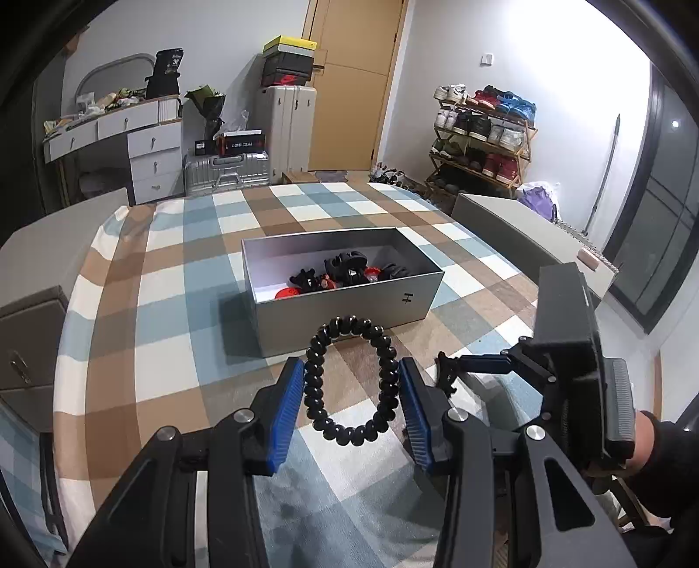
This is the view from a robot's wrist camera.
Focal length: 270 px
> From the camera, how far is the spot at 178,171? Roughly is fine. Tell me briefly.
1212 mm or so.
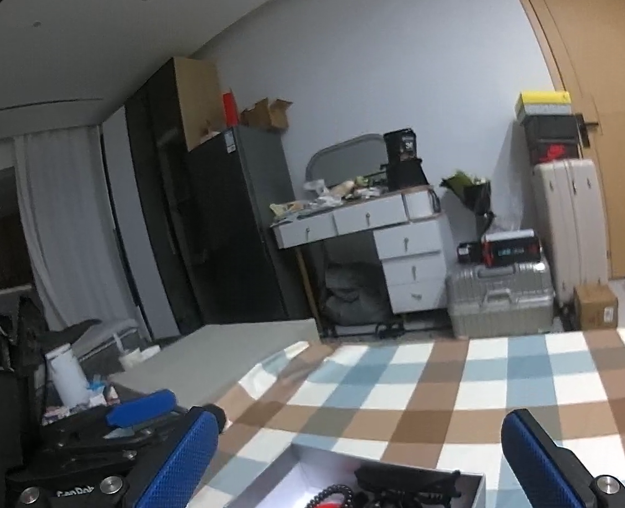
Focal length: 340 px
> From the camera, how far is the spot at 144,271? Roughly is fine. Tell me briefly.
2922 mm or so.
